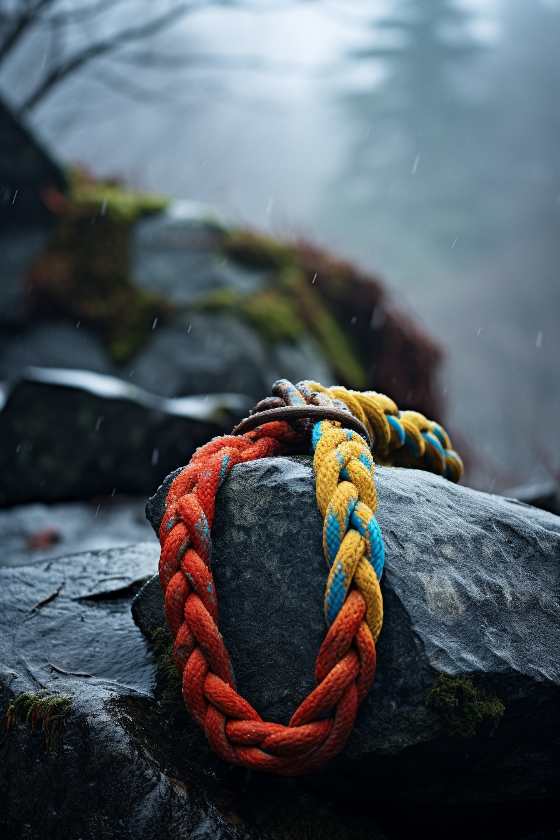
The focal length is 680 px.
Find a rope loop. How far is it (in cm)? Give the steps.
Location: (340, 554)
Endpoints: (236, 763), (344, 390)
Span in the image = √((344 - 236)² + (763 - 390)²) = 388 px
True span ≈ 36.0 cm
Depth = focal length × true span / span in the image = 680 × 36.0 / 388 = 63.1 cm
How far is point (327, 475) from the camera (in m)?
0.67
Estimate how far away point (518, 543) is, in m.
0.76
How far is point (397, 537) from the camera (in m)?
0.68
